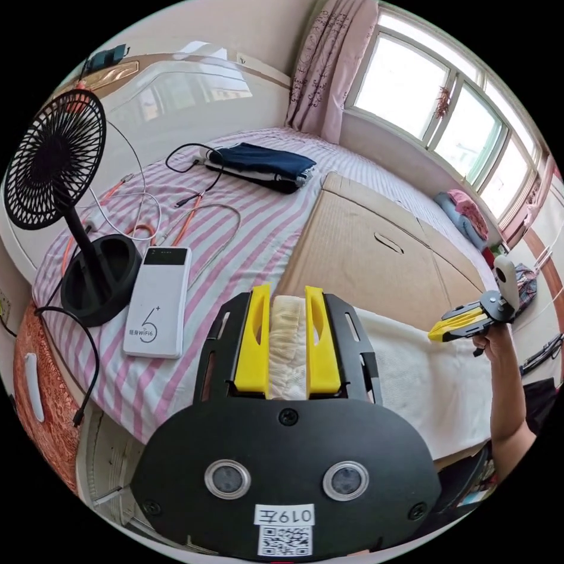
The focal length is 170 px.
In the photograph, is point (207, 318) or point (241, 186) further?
point (241, 186)

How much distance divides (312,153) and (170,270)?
1.421 meters

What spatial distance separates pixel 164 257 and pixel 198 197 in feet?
0.978

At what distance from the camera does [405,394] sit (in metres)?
0.263

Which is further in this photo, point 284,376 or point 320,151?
point 320,151

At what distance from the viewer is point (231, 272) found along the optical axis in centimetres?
38.2

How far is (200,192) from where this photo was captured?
52.1 cm

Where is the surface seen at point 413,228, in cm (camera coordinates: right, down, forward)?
(76.0, -31.6, 77.4)

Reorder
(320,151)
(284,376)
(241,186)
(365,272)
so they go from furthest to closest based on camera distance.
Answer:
(320,151) > (241,186) > (365,272) > (284,376)

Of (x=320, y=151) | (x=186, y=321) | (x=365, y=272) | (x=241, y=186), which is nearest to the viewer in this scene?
(x=186, y=321)

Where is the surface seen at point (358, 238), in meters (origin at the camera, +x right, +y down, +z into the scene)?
(0.274, -0.159, 0.559)

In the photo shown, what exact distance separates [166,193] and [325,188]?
2.295ft

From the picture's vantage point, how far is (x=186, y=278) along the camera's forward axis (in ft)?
1.069

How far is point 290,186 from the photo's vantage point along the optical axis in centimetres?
63.2

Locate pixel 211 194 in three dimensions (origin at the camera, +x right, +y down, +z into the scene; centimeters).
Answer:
(-25.3, -31.7, 53.0)

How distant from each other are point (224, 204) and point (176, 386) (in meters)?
0.525

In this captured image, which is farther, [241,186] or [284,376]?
[241,186]

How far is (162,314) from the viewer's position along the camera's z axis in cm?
26.5

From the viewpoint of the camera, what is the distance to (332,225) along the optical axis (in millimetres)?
563

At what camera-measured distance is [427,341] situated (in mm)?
342

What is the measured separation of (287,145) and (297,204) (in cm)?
95.2

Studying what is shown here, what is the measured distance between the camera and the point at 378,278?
46.4 cm

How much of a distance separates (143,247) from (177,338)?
27.9 cm
